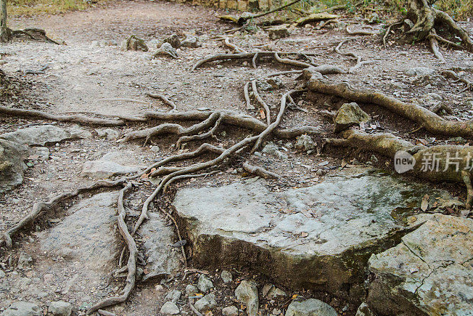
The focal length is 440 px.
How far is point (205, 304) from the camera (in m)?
3.31
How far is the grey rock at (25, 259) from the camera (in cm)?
343.9
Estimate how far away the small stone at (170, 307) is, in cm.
325.6
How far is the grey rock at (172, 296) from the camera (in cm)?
337.3
